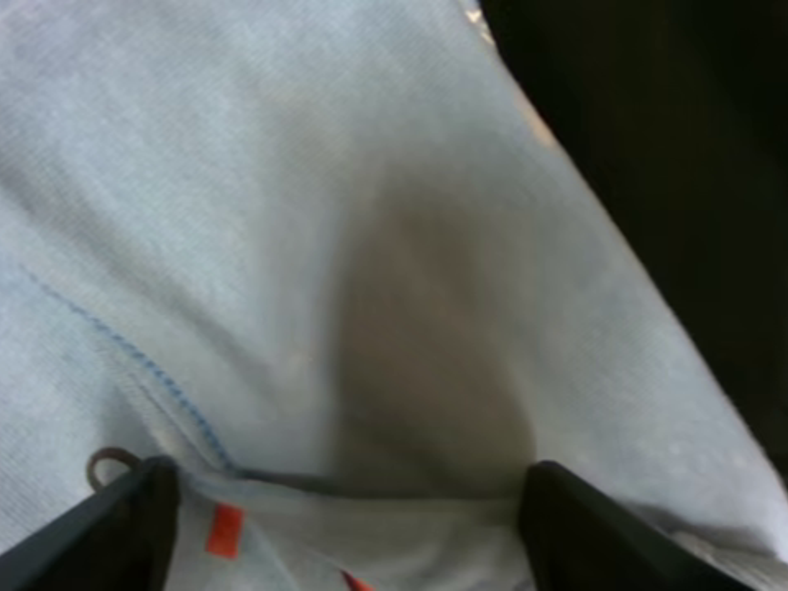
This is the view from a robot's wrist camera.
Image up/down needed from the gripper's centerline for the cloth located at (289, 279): Up.
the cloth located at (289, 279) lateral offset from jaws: 1 cm to the left.
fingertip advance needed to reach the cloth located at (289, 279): 1 cm.
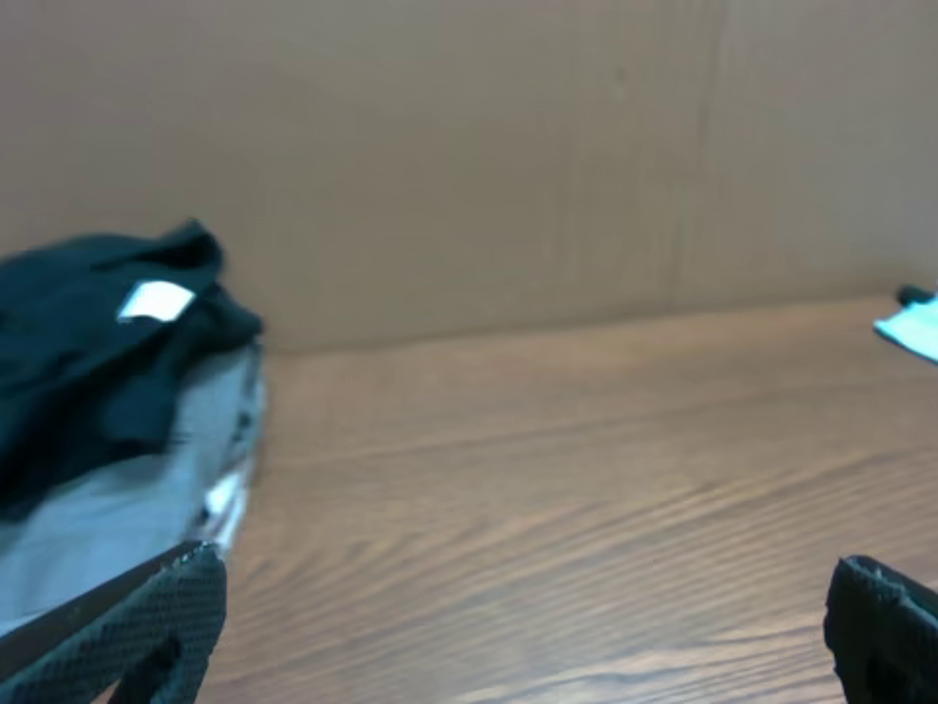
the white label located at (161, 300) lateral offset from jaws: 21 cm to the left.
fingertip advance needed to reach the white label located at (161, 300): 27 cm.
